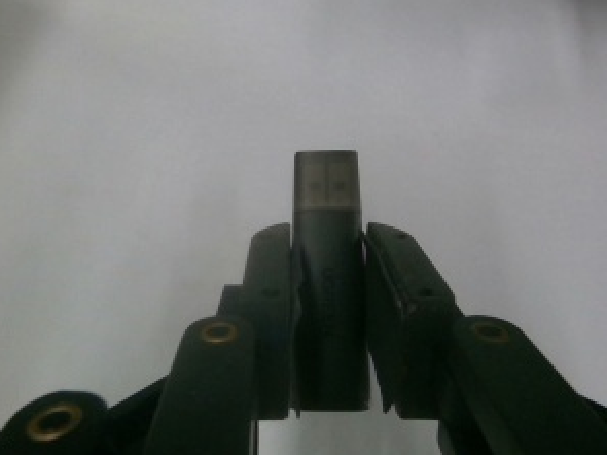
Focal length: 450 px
[INFO] camera depth of pixel column 389, row 42: 9.3 inches.
[INFO] nearest to cam (pixel column 268, row 299|pixel column 289, row 81): Pixel column 268, row 299.
[INFO] pixel column 317, row 165 range from camera: 3.9 inches.
[INFO] viewer distance to pixel column 544, row 56: 9.5 inches.
